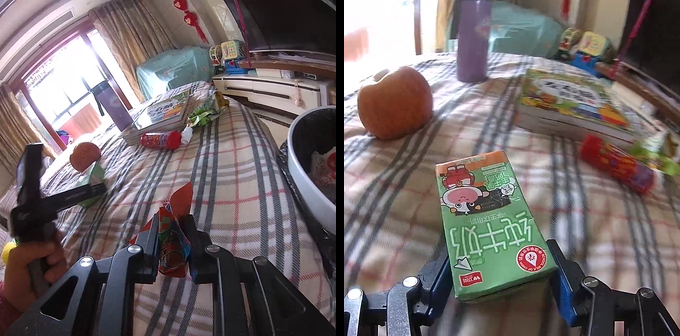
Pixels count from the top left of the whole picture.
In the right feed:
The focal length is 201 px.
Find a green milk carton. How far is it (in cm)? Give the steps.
Position in the image: (484, 220)
Endpoints: (445, 235), (531, 214)
Size in pixels = √((531 - 445)² + (235 - 214)²) = 89 px
Physical size ≈ 4.5 cm
Depth = focal length · physical size / size in pixels = 201 · 4.5 / 89 = 10.2 cm
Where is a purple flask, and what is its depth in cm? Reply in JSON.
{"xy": [472, 45], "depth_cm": 27.5}
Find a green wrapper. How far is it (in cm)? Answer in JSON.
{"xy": [655, 161], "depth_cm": 19.0}
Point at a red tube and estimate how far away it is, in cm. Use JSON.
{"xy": [616, 168], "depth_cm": 17.8}
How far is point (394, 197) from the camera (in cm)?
14.7
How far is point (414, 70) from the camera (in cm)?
18.1
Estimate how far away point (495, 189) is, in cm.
11.1
